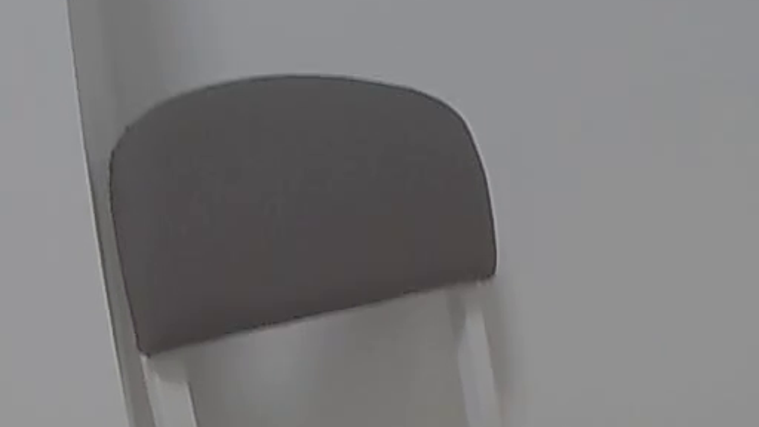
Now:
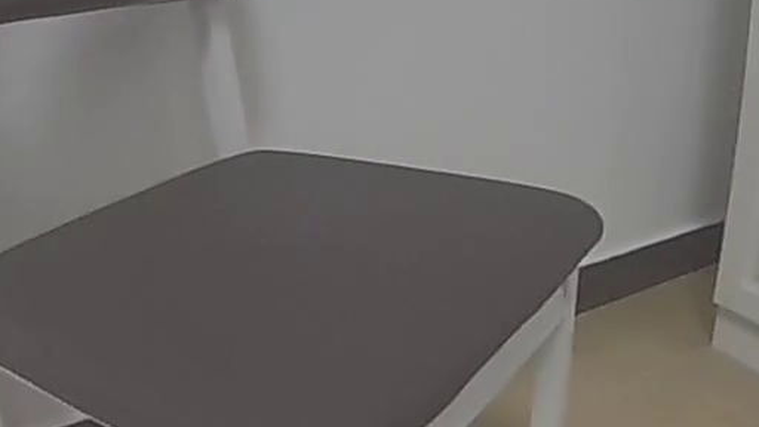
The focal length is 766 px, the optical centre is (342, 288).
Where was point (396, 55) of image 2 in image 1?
[639, 322]
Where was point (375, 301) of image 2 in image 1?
out of view
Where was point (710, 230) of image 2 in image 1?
out of view
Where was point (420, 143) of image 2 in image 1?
[663, 406]
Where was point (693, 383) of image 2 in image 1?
out of view
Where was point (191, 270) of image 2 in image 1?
out of view
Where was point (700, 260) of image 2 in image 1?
out of view
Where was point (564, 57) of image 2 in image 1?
out of view
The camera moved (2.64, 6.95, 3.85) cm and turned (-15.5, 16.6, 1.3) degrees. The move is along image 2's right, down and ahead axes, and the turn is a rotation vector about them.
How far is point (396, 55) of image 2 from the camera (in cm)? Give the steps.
Match in image 1: (639, 322)
Lens distortion: too large to triangulate
Depth by eye ≈ 96.5 cm
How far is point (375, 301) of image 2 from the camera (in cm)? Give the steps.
Match in image 1: out of view, so can't triangulate
Depth by eye ≈ 45.8 cm
